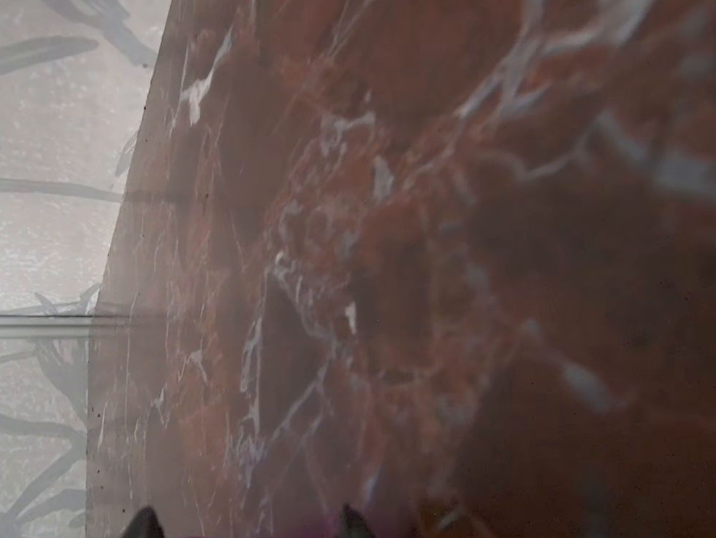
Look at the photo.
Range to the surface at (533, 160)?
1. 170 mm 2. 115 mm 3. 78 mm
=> 3
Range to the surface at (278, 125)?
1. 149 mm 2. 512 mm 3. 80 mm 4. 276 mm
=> 1
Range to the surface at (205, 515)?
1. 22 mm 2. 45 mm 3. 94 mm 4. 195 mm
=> 4
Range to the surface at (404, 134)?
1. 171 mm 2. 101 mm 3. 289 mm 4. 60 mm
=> 2
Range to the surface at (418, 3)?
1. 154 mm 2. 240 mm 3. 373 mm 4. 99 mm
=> 4
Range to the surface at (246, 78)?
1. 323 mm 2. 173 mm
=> 2
